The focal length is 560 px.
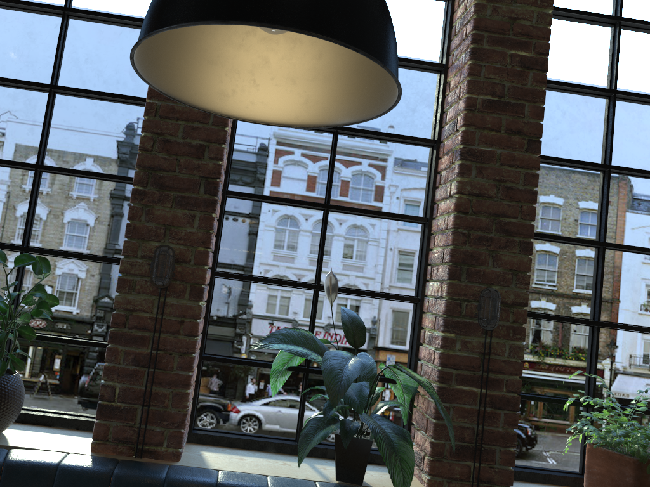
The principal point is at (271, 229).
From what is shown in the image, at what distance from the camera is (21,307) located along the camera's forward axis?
227cm

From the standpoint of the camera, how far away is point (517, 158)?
7.07 ft

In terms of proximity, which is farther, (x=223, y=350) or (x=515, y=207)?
(x=223, y=350)

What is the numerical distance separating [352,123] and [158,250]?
0.98 m

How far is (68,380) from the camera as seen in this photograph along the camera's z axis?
7.41 feet

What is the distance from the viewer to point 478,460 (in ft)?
6.68

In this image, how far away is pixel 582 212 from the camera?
8.06ft

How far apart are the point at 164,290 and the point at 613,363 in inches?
75.8

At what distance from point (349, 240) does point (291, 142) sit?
19.2 inches

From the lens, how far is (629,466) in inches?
80.4

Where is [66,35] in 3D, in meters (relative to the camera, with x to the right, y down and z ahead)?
(-0.88, -0.83, 2.39)

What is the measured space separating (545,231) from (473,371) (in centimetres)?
78

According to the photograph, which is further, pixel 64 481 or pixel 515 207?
pixel 515 207

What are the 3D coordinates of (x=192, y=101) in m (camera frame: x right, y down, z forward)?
(-0.18, -0.30, 1.30)

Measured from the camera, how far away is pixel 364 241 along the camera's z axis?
2.38 metres

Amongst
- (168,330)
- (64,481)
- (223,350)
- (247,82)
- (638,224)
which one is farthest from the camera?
(638,224)

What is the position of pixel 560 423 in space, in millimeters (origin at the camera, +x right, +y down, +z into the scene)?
(1221, 820, 2360)

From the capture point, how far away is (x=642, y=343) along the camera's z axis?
2.41 m

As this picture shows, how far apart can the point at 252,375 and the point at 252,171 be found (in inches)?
33.6

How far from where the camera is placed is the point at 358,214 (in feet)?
7.84

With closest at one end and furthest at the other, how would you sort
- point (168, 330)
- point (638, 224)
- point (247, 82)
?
point (247, 82) → point (168, 330) → point (638, 224)

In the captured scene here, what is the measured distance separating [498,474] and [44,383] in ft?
5.82

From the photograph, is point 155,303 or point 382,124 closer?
point 155,303
